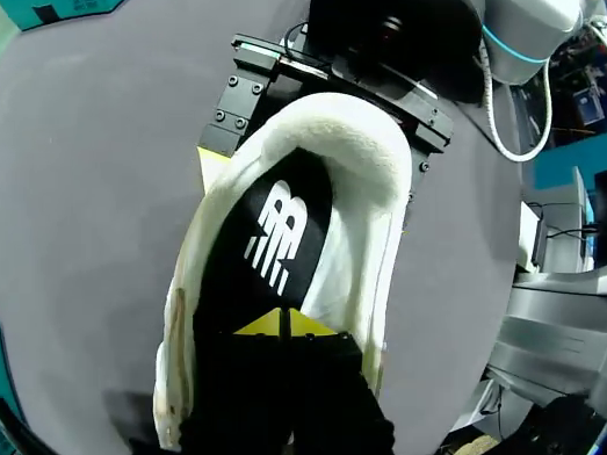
> Distance from camera to point (281,95): does it exceed 0.4 metres? Write 1 for yes and 0 for no.
0
> Give me the range from the camera to point (339,116). Measure in m.
0.062
> how much farther is point (498,291) compared to point (124,233)
Measure in m.
0.087
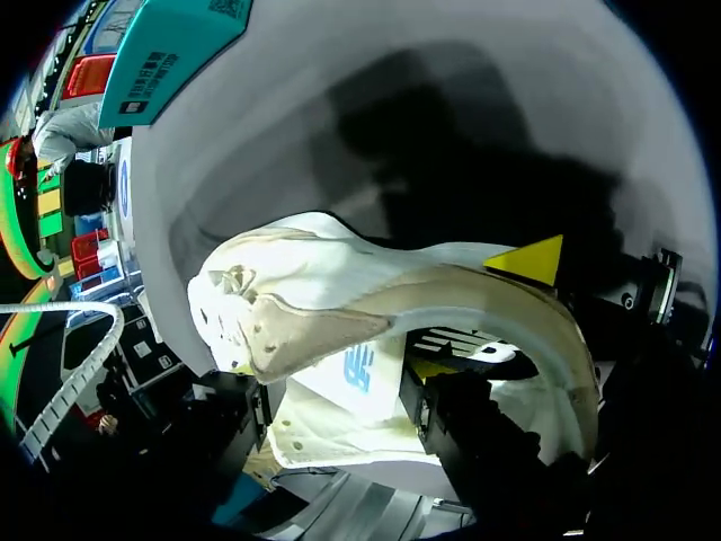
> Distance from camera to point (187,351): does it exceed 0.3 metres? Write 1 for yes and 0 for no.
1
> Give me the range from the camera to point (161,259). Measure in m.
0.379
> how much farther is point (195,212) compared to point (296,210)
Measure in m.
0.079
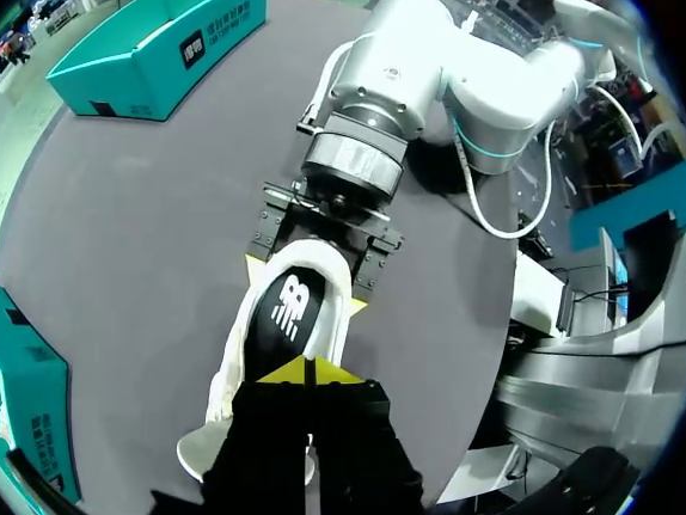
> Distance from camera to point (356,373): does it exceed 0.5 metres? Write 1 for yes and 0 for no.
0
> Give me the range from the camera to point (193,422). Measure in m.
0.211
